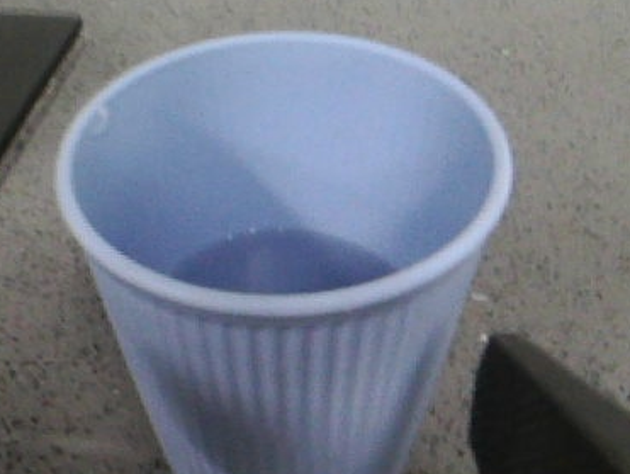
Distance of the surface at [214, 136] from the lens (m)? Approximately 0.189 metres.
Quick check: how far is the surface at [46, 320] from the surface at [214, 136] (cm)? 10.5 centimetres
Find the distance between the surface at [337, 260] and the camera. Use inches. The surface at [337, 260] sits about 7.9 inches away.
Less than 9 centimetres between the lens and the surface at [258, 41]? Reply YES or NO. NO.
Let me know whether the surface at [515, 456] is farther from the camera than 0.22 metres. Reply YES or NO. NO.
